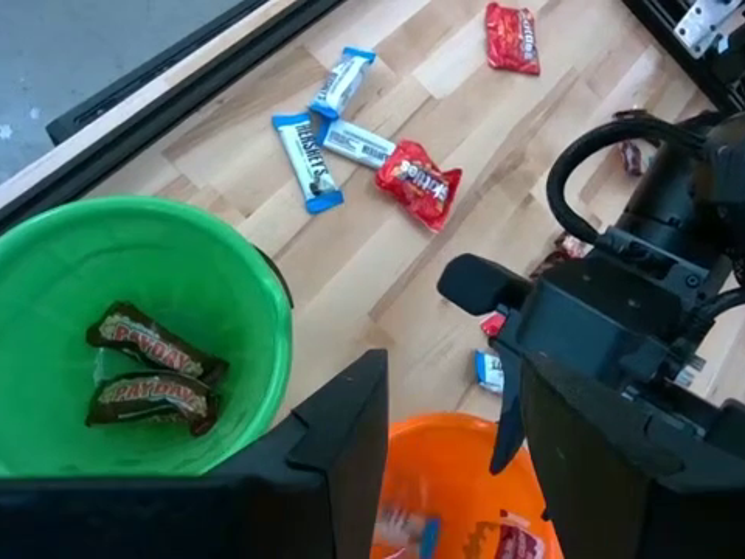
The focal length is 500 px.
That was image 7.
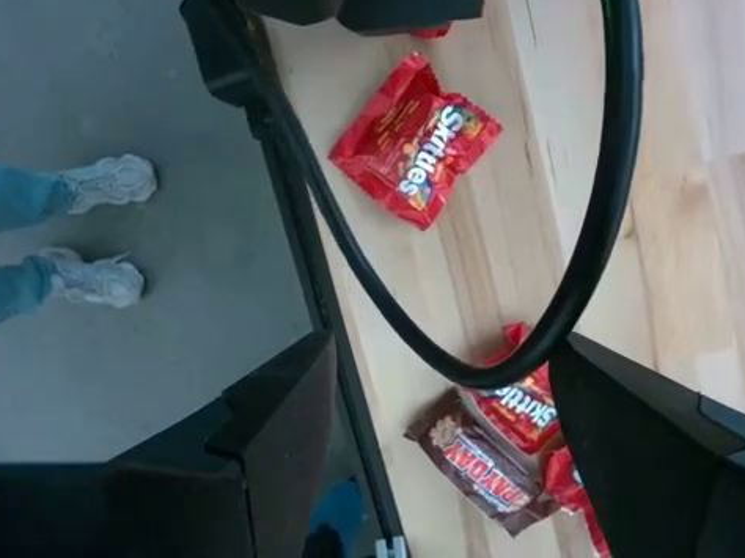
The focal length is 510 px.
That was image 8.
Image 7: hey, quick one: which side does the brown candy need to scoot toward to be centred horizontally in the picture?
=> right
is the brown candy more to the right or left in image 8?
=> right
